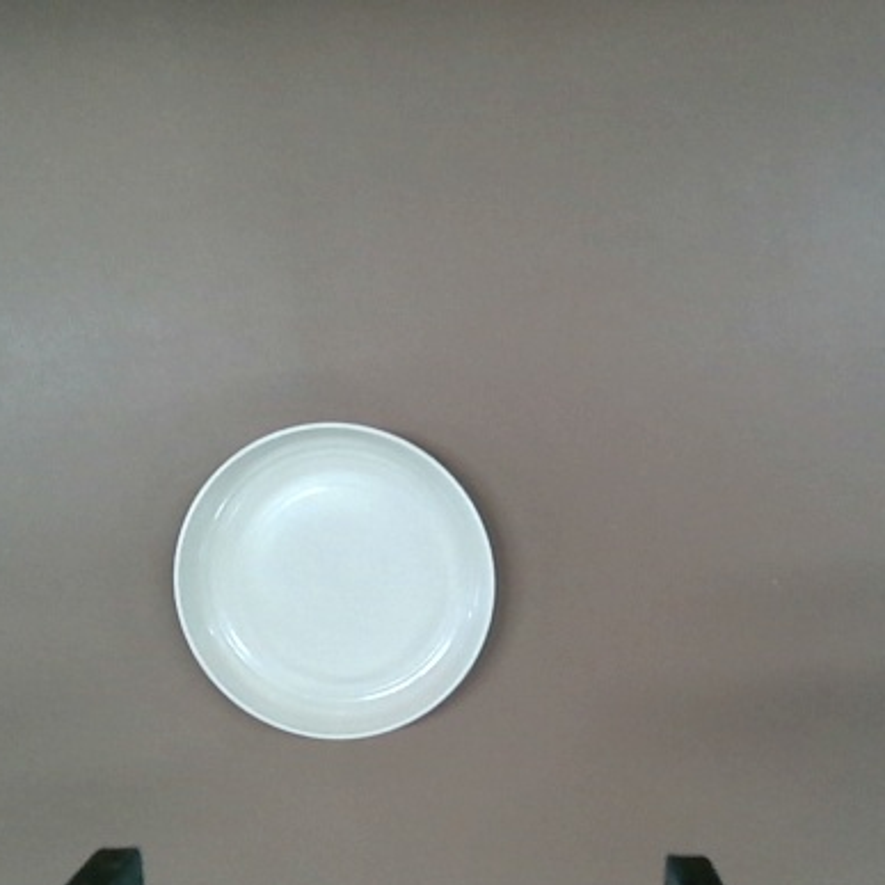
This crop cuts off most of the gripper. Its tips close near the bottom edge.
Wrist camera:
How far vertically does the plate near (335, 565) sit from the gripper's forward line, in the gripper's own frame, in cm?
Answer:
0.4 cm up
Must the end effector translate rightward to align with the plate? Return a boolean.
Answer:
false
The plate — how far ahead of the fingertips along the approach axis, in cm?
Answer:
40.5 cm
